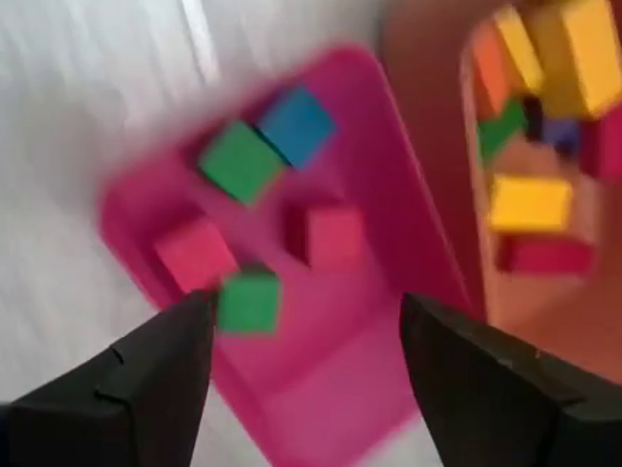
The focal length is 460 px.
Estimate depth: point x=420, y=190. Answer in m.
0.223
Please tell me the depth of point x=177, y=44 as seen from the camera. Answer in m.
0.221
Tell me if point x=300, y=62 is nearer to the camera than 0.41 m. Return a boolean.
true
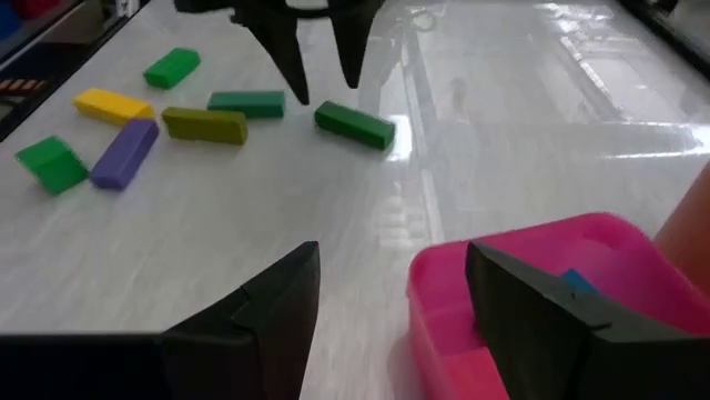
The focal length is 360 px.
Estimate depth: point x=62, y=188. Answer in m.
0.296
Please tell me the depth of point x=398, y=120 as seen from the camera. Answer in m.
0.358
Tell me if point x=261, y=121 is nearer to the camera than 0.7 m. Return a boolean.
true
